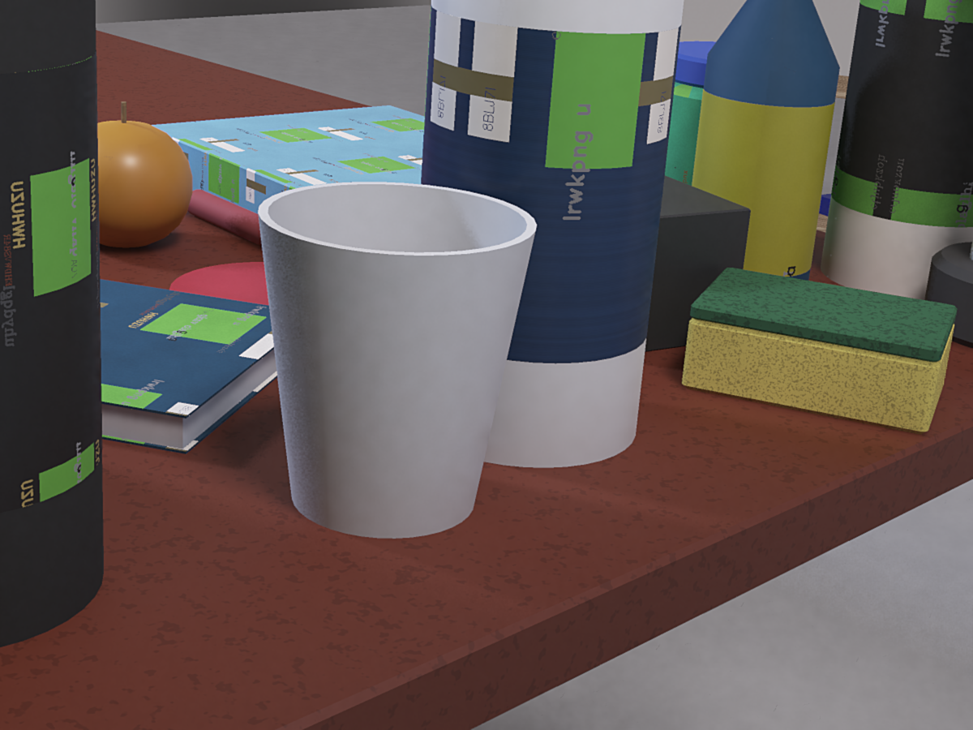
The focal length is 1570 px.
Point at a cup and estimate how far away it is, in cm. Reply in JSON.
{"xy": [390, 346], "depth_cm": 47.2}
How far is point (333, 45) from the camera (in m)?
5.577
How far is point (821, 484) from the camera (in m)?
0.569
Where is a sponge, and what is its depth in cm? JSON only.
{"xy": [820, 349], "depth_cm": 62.5}
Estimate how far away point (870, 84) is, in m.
0.778
